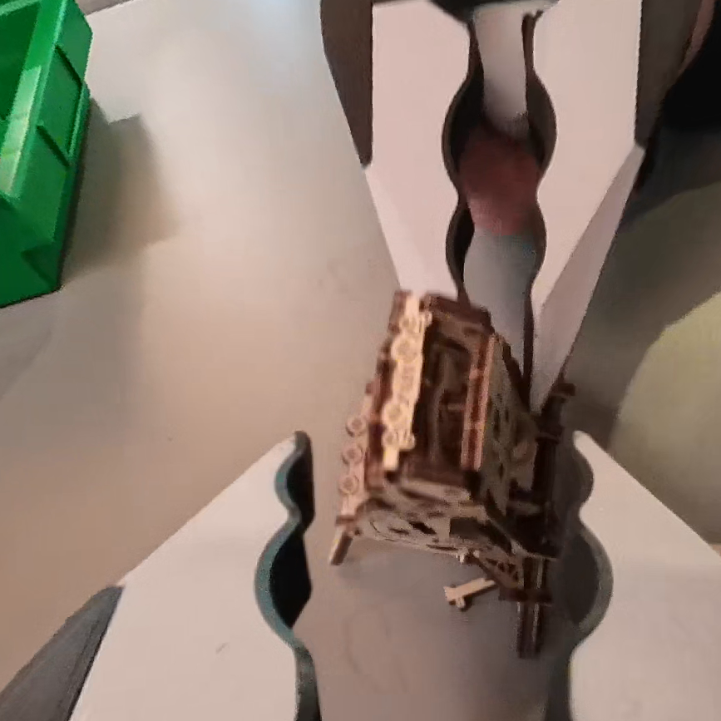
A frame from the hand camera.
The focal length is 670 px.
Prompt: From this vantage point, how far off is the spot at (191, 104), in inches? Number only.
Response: 17.7

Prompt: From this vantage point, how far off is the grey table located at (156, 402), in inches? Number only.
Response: 11.6

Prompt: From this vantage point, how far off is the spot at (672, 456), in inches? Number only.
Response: 8.1

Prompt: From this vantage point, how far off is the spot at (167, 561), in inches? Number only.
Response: 3.8

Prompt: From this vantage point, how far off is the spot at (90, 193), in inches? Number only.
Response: 16.4

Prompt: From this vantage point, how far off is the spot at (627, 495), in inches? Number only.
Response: 4.1

